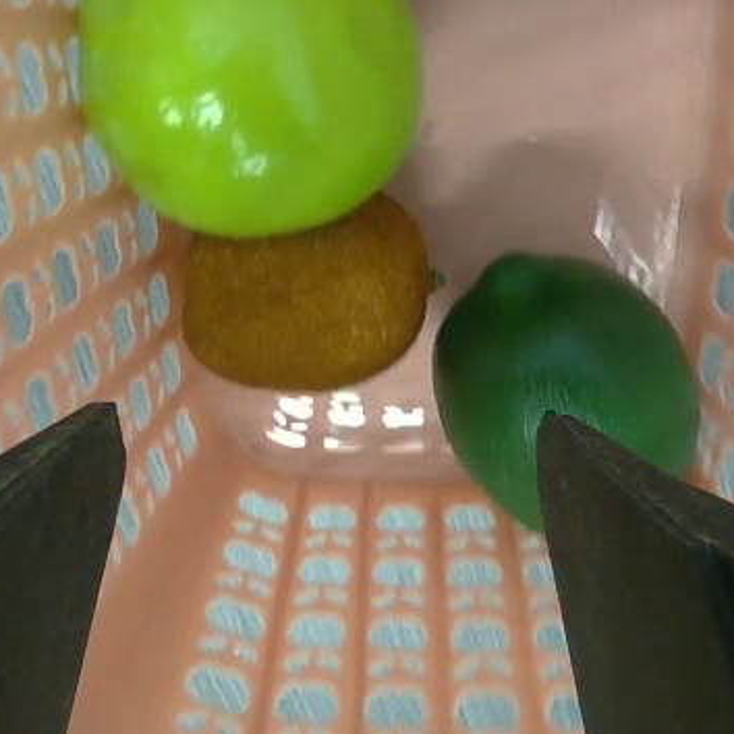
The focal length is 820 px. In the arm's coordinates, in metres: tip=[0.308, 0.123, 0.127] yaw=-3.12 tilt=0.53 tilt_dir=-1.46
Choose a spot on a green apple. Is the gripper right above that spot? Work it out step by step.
Green apple: at (249, 54)
Spot straight below the gripper: (342, 318)
Gap right in the picture: about -0.018 m
Gap up in the picture: about 0.063 m
Picture right, in the arm's axes = (cos(yaw), sin(yaw)) = (cos(-3.12), sin(-3.12)) = (-1.000, -0.022)
Picture up, in the arm's axes = (-sin(yaw), cos(yaw)) = (0.022, -1.000)
Move = gap right * picture right + gap up * picture up = -0.018 * (-1.000, -0.022) + 0.063 * (0.022, -1.000) = (0.019, -0.063) m
Target = tip + move = (0.308, 0.123) + (0.019, -0.063) = (0.327, 0.060) m
Length of the move = sqrt(0.019^2 + (-0.063)^2) = 0.066 m
Lined up (within 0.02 m)? 0.066 >= 0.02, so no
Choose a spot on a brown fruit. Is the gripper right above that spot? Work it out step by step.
Brown fruit: at (307, 293)
Spot straight below the gripper: (342, 318)
Gap right in the picture: about -0.009 m
Gap up in the picture: about 0.006 m
Picture right, in the arm's axes = (cos(yaw), sin(yaw)) = (cos(-3.12), sin(-3.12)) = (-1.000, -0.022)
Picture up, in the arm's axes = (-sin(yaw), cos(yaw)) = (0.022, -1.000)
Move = gap right * picture right + gap up * picture up = -0.009 * (-1.000, -0.022) + 0.006 * (0.022, -1.000) = (0.009, -0.006) m
Target = tip + move = (0.308, 0.123) + (0.009, -0.006) = (0.317, 0.117) m
Length of the move = sqrt(0.009^2 + (-0.006)^2) = 0.011 m
Lined up (within 0.02 m)? 0.011 < 0.02, so yes
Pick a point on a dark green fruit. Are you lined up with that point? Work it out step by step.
Dark green fruit: at (567, 382)
Spot straight below the gripper: (342, 318)
Gap right in the picture: about 0.056 m
Gap up in the picture: about -0.010 m
Picture right, in the arm's axes = (cos(yaw), sin(yaw)) = (cos(-3.12), sin(-3.12)) = (-1.000, -0.022)
Picture up, in the arm's axes = (-sin(yaw), cos(yaw)) = (0.022, -1.000)
Move = gap right * picture right + gap up * picture up = 0.056 * (-1.000, -0.022) + (-0.010) * (0.022, -1.000) = (-0.056, 0.009) m
Target = tip + move = (0.308, 0.123) + (-0.056, 0.009) = (0.252, 0.132) m
Length of the move = sqrt((-0.056)^2 + 0.009^2) = 0.057 m
Lined up (within 0.02 m)? 0.057 >= 0.02, so no
